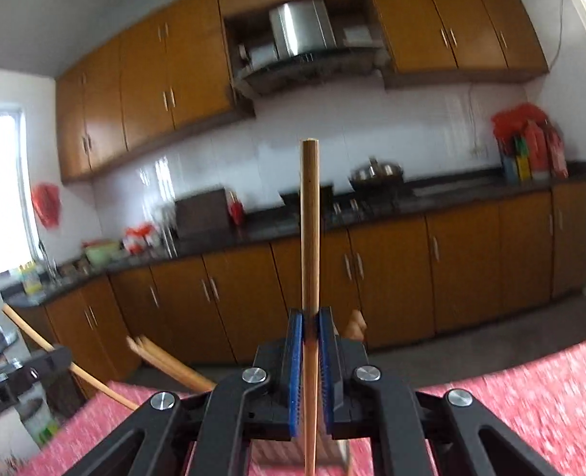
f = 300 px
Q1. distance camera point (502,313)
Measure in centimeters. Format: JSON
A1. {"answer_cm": 133.5}

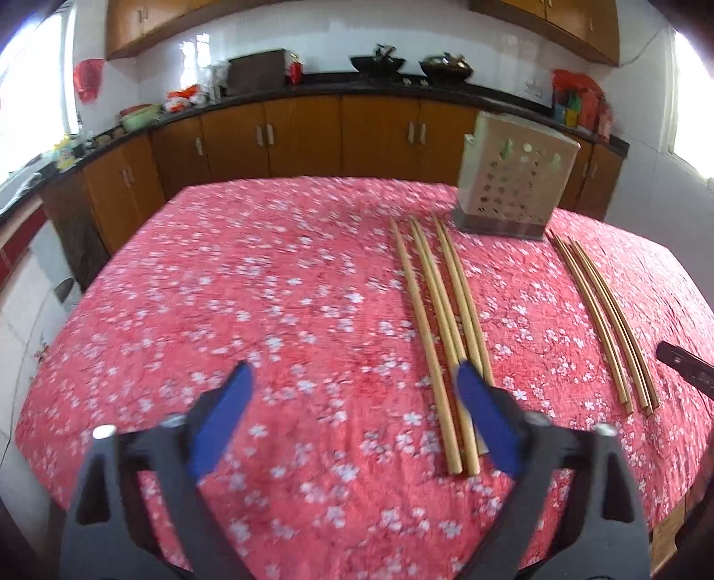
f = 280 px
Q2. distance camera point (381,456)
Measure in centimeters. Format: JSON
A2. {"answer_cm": 13.5}

